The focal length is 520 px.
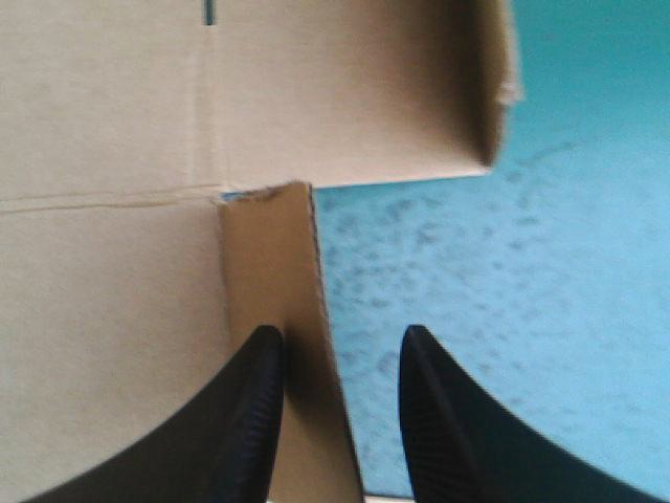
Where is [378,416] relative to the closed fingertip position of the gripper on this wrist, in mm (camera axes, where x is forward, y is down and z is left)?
(73, 39, -15)

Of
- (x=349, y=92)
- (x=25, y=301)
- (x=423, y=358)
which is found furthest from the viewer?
(x=349, y=92)

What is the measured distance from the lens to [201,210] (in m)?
0.18

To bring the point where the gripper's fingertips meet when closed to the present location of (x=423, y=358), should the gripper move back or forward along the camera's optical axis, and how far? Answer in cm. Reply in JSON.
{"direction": "back", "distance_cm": 2.2}

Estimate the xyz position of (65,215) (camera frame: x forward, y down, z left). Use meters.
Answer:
(0.170, -0.004, 0.087)

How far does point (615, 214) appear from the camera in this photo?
22.8 cm

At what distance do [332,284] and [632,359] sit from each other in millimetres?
140

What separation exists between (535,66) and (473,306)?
104mm

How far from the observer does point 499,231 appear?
0.698ft

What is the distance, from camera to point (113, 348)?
0.561 feet

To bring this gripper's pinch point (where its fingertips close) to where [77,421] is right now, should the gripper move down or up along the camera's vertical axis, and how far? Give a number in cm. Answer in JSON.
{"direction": "down", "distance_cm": 3.0}

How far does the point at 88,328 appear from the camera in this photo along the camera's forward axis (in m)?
0.17

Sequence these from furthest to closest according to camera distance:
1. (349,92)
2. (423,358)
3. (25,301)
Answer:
(349,92) → (25,301) → (423,358)

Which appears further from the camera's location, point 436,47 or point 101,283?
point 436,47

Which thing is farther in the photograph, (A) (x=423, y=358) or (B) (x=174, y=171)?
(B) (x=174, y=171)

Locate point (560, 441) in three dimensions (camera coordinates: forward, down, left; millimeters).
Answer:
(215, 88, -93)

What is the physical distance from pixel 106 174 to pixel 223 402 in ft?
0.38

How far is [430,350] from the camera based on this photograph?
0.342ft

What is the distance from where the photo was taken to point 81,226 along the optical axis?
6.72 inches

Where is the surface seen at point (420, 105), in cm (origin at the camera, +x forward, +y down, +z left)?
(20.6, -4.8, -3.4)

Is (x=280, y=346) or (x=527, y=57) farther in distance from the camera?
(x=527, y=57)

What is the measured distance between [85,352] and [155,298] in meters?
0.03

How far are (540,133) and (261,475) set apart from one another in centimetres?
18.1

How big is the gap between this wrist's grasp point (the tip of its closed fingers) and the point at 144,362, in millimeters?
83

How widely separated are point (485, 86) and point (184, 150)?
123 millimetres

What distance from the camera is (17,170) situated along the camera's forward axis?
6.56 inches

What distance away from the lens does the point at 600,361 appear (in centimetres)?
22.3
